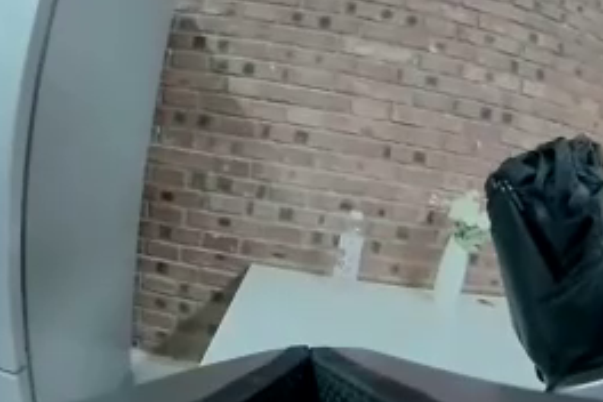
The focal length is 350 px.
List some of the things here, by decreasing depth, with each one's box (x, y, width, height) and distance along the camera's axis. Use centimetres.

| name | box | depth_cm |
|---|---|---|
| clear plastic bottle | [331, 210, 34, 71] | 89.4 |
| white flower vase | [434, 238, 37, 70] | 87.5 |

